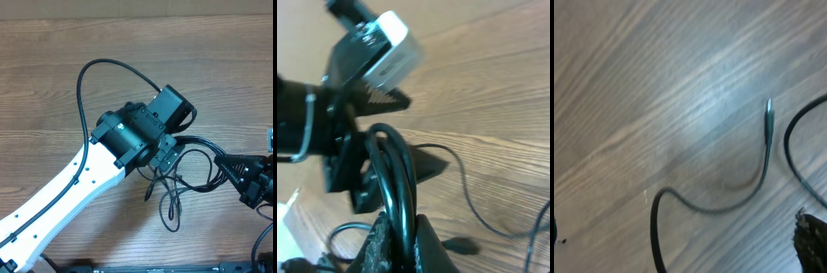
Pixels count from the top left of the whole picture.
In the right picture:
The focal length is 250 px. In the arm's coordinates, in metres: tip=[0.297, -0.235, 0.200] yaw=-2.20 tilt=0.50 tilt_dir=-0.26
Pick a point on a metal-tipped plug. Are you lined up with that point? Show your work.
Metal-tipped plug: pixel (769, 114)
Spot straight below the gripper: (711, 166)
Error right in the image ≈ 0.066 m
Error up in the image ≈ 0.062 m
Image right, in the arm's axes = (cos(yaw), sin(yaw)) = (cos(-2.20), sin(-2.20)) = (-0.589, -0.808)
Image up, in the arm's axes = (-sin(yaw), cos(yaw)) = (0.808, -0.589)
Move = error right * image right + error up * image up = 0.066 * (-0.589, -0.808) + 0.062 * (0.808, -0.589) = (0.011, -0.090) m
Goal = tip + move = (0.297, -0.235) + (0.011, -0.090) = (0.308, -0.325) m
Length of the move = sqrt(0.011^2 + (-0.090)^2) = 0.091 m
Lined up (within 0.02 m)? 0.091 >= 0.02, so no
